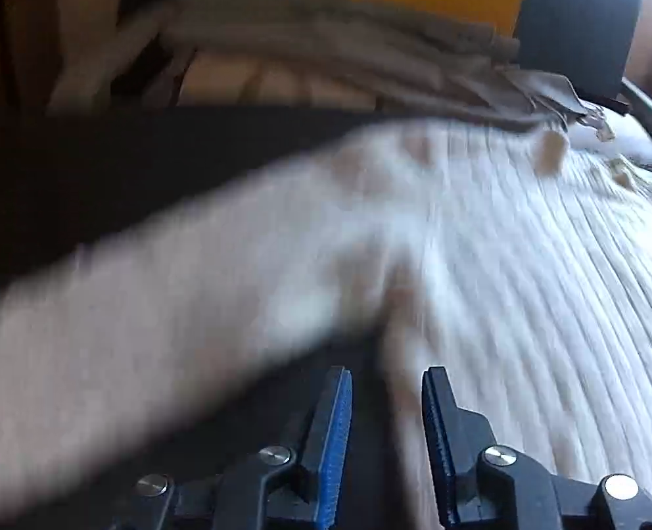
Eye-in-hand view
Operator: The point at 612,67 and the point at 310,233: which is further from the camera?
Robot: The point at 612,67
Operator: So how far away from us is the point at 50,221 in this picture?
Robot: 249 millimeters
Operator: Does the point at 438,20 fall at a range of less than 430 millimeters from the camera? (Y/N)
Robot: N
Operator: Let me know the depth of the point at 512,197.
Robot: 284 millimeters
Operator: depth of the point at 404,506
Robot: 144 millimeters
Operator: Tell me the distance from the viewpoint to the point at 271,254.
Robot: 225 millimeters
